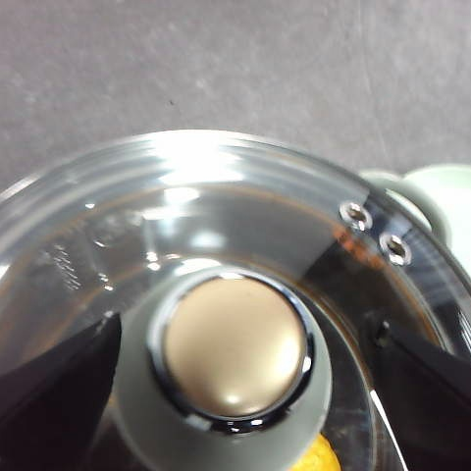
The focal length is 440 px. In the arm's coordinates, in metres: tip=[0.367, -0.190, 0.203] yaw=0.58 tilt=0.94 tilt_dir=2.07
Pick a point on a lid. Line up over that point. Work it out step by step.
Lid: at (244, 255)
Where the gripper would land: (241, 326)
Offset right in the image ≈ 0.010 m
Offset up in the image ≈ 0.074 m
Image right, in the arm's axes = (cos(yaw), sin(yaw)) = (cos(0.58), sin(0.58)) = (0.836, 0.548)
Image up, in the arm's axes = (-sin(yaw), cos(yaw)) = (-0.548, 0.836)
Move = offset right · image right + offset up · image up = 0.010 · (0.836, 0.548) + 0.074 · (-0.548, 0.836) = (-0.032, 0.067) m
New position = tip + move = (0.367, -0.190) + (-0.032, 0.067) = (0.335, -0.123) m
Distance to move = √((-0.032)² + 0.067²) = 0.074 m
Already lined up (within 0.02 m)? 0.074 ≥ 0.02, so no
